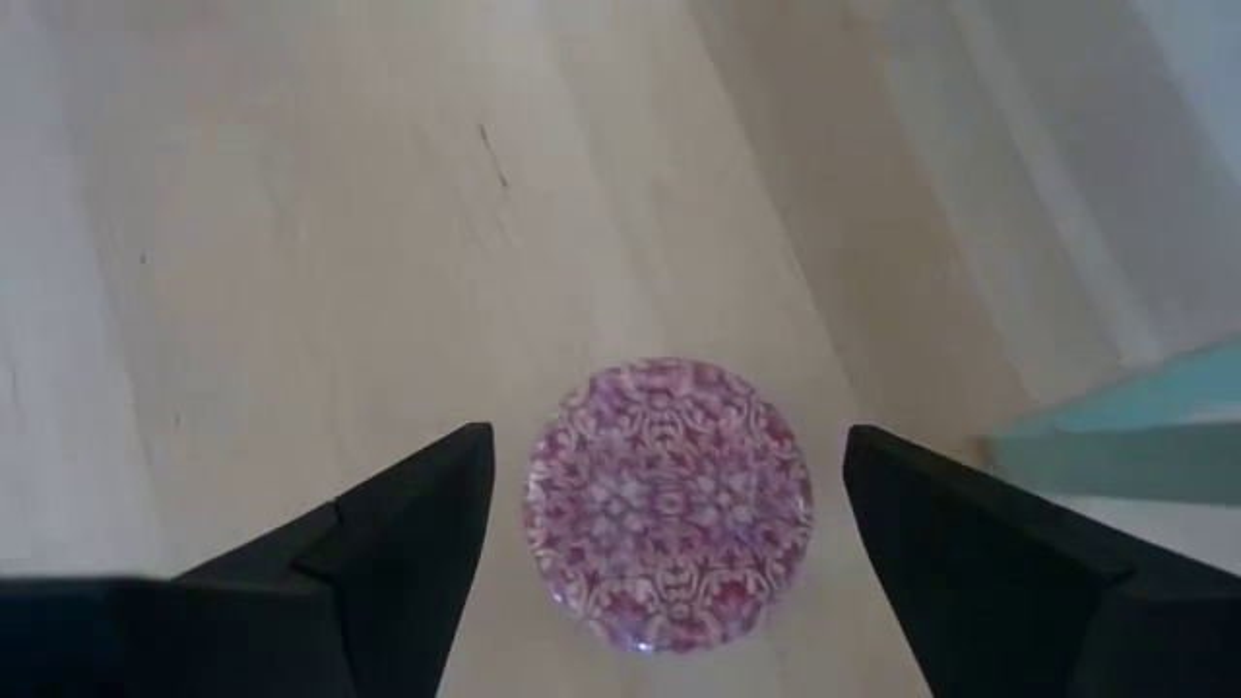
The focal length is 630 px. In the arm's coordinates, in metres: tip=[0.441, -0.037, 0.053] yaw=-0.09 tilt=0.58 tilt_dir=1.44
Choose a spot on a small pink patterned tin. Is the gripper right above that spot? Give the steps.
Small pink patterned tin: at (666, 499)
Going straight down, the gripper lands at: (663, 457)
Gap right in the picture ≈ 0.001 m
Gap up in the picture ≈ -0.009 m
Picture right, in the arm's axes = (cos(yaw), sin(yaw)) = (cos(-0.09), sin(-0.09)) = (0.996, -0.090)
Picture up, in the arm's axes = (-sin(yaw), cos(yaw)) = (0.090, 0.996)
Move = gap right × picture right + gap up × picture up = 0.001 × (0.996, -0.090) + (-0.009) × (0.090, 0.996) = (0.000, -0.009) m
Goal = tip + move = (0.441, -0.037) + (0.000, -0.009) = (0.441, -0.046) m
Distance to move = √(0.000² + (-0.009)²) = 0.009 m
Lined up (within 0.02 m)? 0.009 < 0.02, so yes
